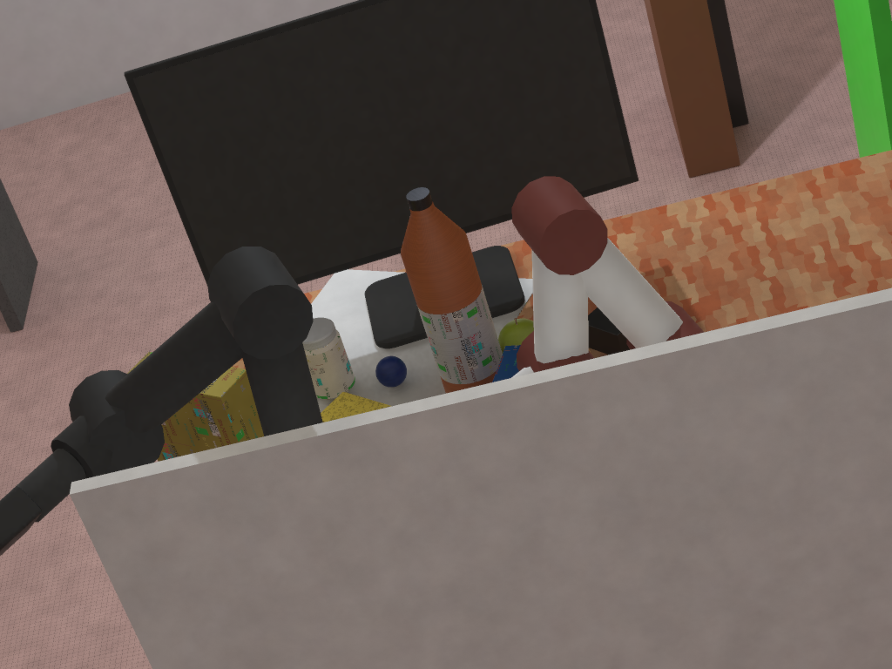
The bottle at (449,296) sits 8.5 ft from the camera.
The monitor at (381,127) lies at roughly 9.0 ft from the camera.
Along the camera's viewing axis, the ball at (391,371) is 9.0 ft out.
